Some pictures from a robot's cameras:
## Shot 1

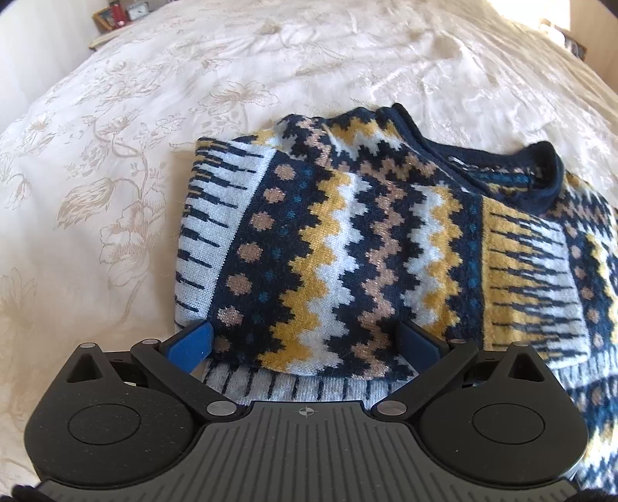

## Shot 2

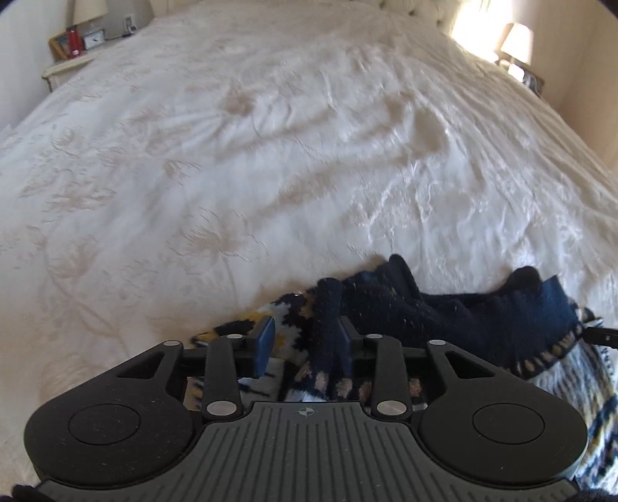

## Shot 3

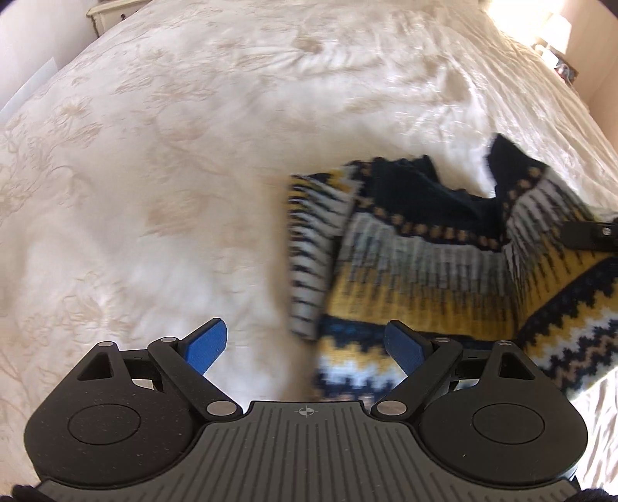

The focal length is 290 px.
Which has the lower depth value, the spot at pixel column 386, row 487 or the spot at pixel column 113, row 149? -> Pretty sure it's the spot at pixel column 386, row 487.
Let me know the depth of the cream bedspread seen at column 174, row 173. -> That's 238 mm.
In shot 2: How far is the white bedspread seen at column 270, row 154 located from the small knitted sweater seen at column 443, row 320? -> I get 220 mm.
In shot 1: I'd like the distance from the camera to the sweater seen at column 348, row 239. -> It's about 149 mm away.
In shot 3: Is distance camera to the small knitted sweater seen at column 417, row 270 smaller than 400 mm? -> yes
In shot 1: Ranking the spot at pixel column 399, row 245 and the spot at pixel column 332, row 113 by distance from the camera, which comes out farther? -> The spot at pixel column 332, row 113, it's more distant.
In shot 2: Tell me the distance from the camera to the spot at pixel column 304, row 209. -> About 239 mm from the camera.
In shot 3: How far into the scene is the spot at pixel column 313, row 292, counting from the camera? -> Around 209 mm.
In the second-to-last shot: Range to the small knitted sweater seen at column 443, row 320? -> Looks like 192 mm.
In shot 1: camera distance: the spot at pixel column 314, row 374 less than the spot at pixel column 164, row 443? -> no
